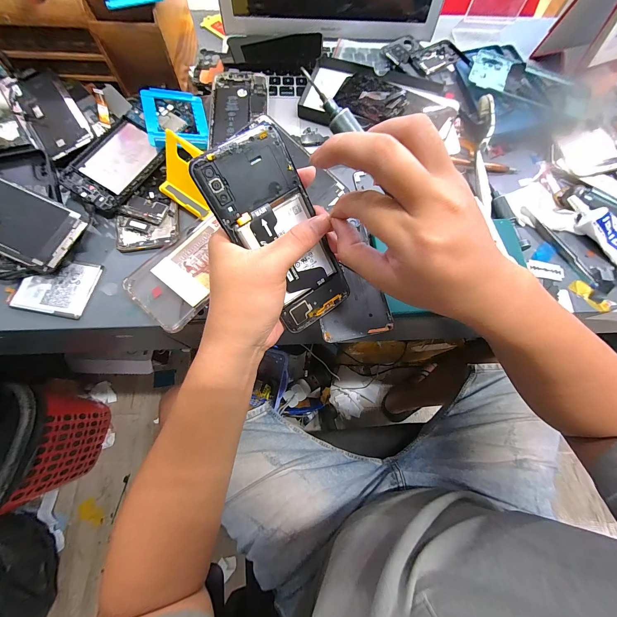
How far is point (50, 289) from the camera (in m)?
0.281
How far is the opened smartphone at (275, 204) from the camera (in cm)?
23.2
